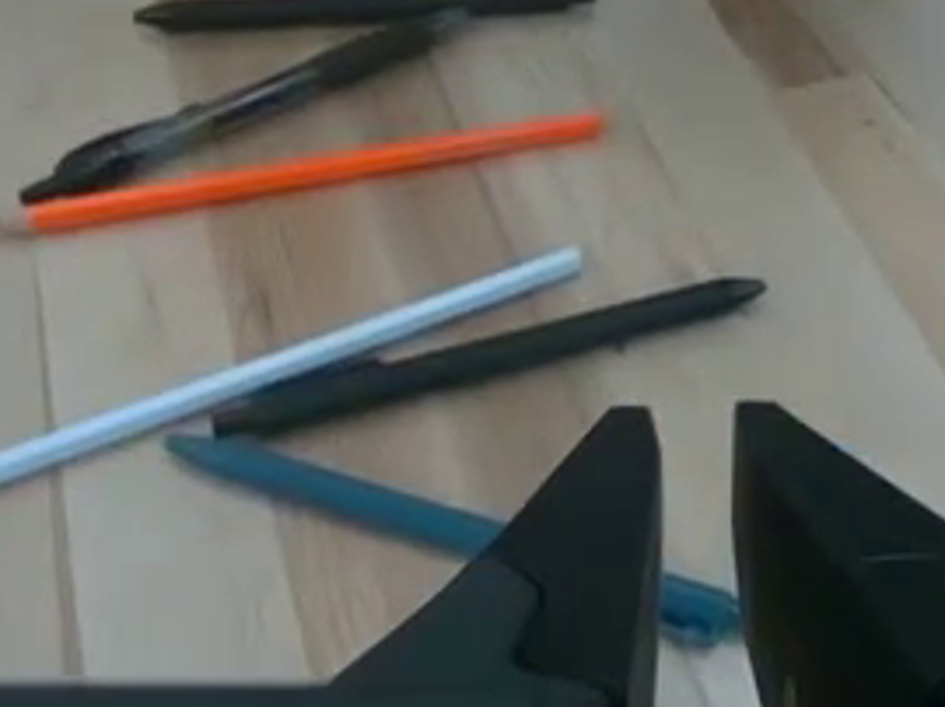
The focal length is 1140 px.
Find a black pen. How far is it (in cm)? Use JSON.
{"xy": [365, 383], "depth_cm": 27.8}
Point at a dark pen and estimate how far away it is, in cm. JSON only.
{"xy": [148, 141], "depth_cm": 31.8}
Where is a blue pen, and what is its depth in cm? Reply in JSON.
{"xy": [701, 621], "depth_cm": 25.2}
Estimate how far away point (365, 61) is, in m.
0.348
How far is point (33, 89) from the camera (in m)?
0.334
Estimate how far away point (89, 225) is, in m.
0.306
